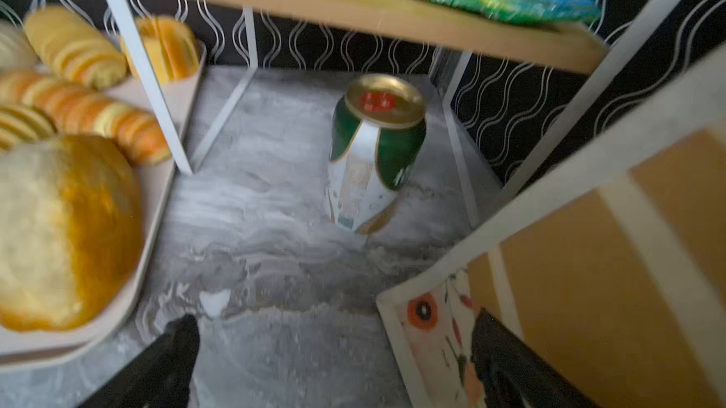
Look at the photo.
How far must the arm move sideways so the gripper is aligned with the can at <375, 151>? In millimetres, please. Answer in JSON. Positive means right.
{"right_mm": 27}
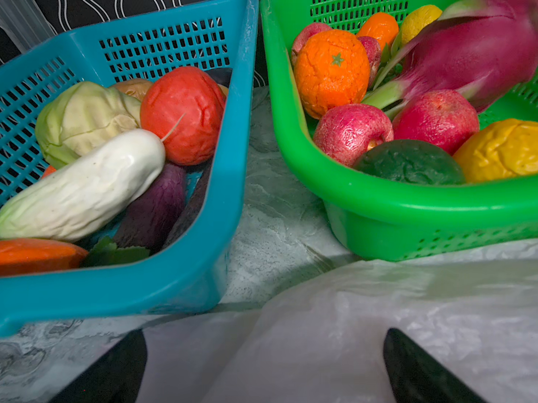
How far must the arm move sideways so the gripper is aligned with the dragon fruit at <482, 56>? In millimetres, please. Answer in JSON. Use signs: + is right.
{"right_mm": 173}
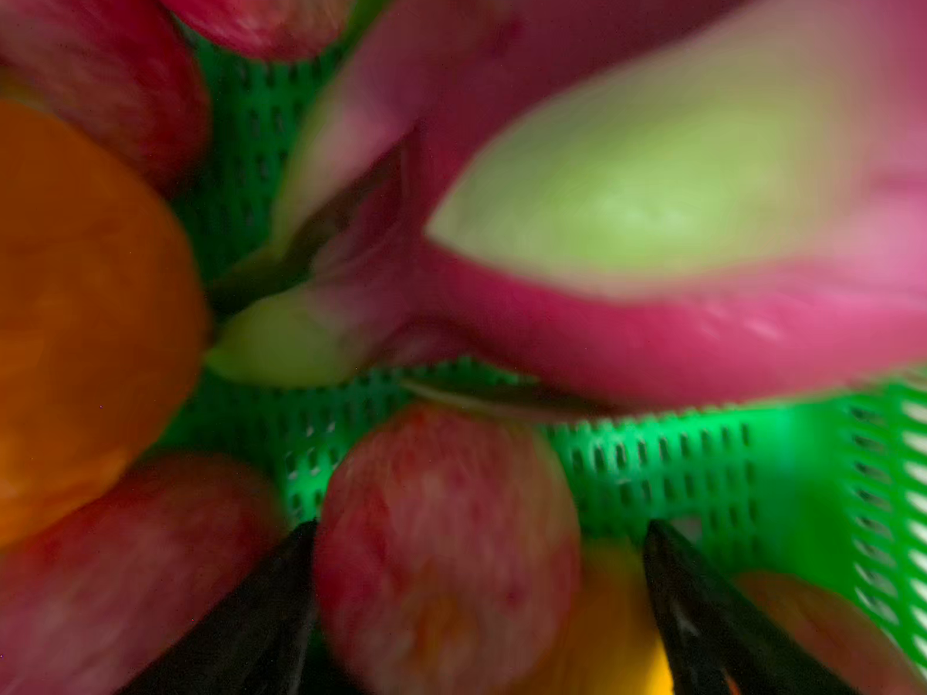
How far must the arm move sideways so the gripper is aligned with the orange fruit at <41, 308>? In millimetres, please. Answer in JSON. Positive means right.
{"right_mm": -58}
